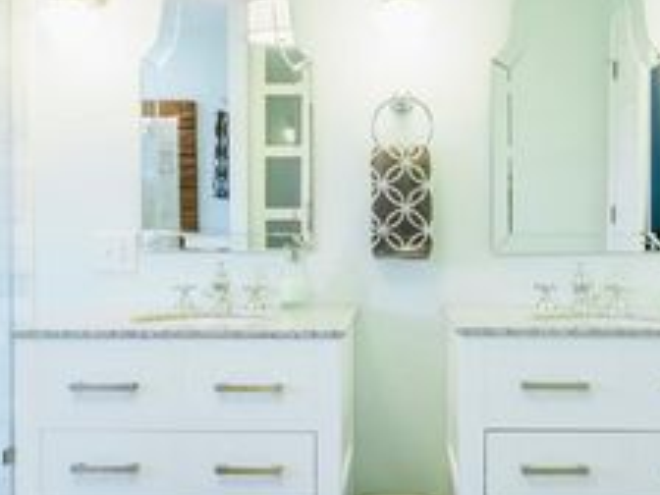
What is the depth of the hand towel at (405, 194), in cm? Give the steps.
Edge pixels: (401, 146), (401, 259)
Actual size ≈ 33.3 cm
Size in pixels = 259 − 146 = 113 px
Focal length ≈ 870 px
Depth = focal length × actual size ÷ size in pixels = 870 × 33.3 ÷ 113 = 256.4 cm
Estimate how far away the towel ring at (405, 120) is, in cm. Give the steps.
Edge pixels: (371, 121), (434, 121)
Actual size ≈ 19.0 cm
Size in pixels = 434 − 371 = 63 px
Depth = focal length × actual size ÷ size in pixels = 870 × 19.0 ÷ 63 = 262.4 cm
